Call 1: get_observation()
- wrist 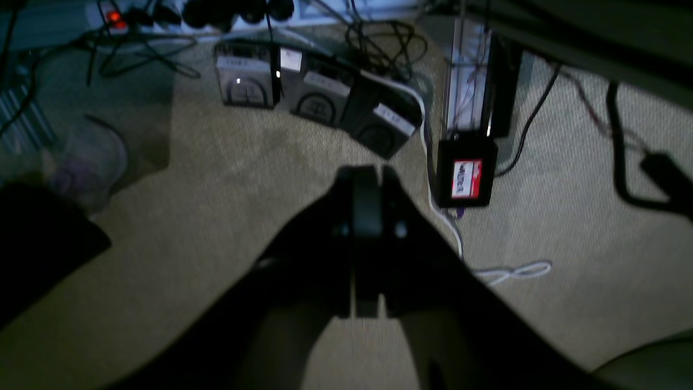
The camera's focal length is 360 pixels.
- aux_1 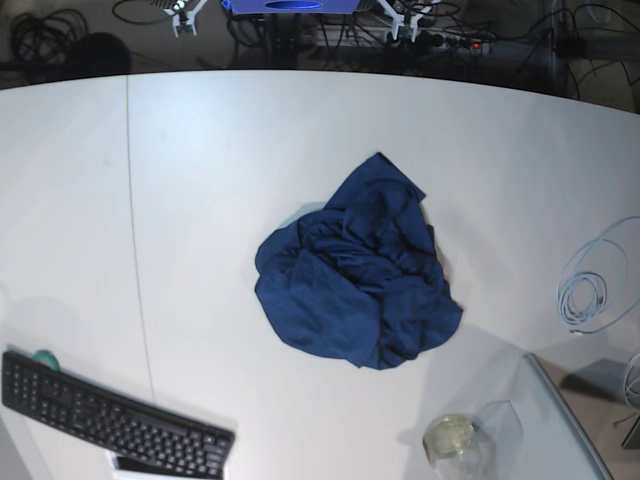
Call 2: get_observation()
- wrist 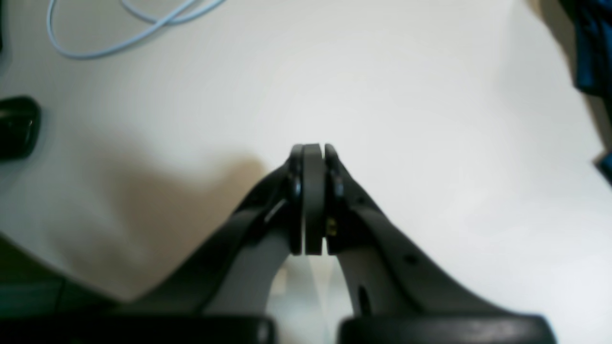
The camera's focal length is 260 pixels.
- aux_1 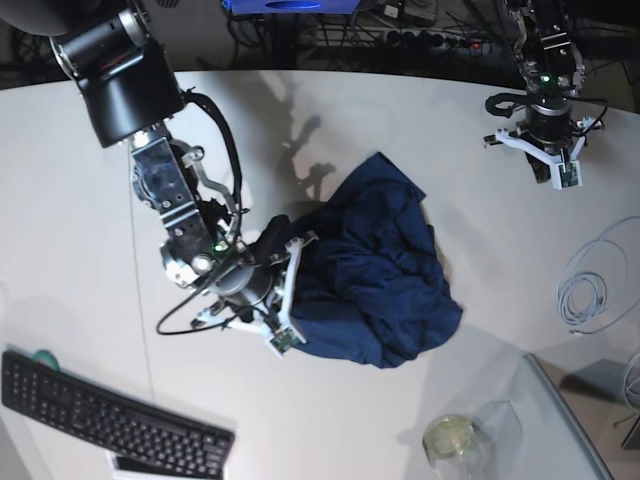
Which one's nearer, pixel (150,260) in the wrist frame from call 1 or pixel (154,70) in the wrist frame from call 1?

That would be pixel (154,70) in the wrist frame from call 1.

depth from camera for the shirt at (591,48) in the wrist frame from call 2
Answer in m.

Maybe 0.149 metres.

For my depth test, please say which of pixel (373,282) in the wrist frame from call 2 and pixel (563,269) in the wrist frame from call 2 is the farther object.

Pixel (563,269) in the wrist frame from call 2 is further.

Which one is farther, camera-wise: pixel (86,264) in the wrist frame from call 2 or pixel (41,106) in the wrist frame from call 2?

That's pixel (41,106) in the wrist frame from call 2.

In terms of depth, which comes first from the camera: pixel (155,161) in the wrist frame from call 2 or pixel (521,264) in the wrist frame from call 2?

Closer: pixel (521,264) in the wrist frame from call 2

